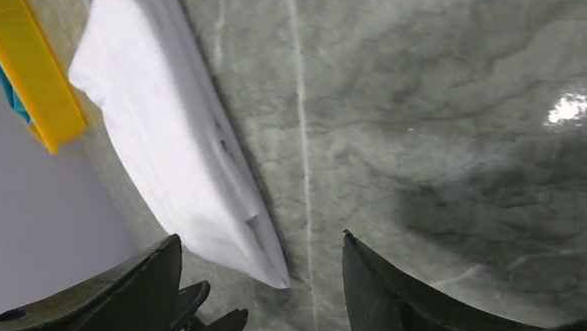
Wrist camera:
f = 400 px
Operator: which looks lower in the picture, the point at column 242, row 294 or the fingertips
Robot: the point at column 242, row 294
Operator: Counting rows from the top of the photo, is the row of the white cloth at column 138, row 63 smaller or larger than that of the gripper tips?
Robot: smaller
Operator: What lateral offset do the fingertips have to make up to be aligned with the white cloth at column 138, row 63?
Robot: 7.5 cm left
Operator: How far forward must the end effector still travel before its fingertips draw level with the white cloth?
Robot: 12.6 cm
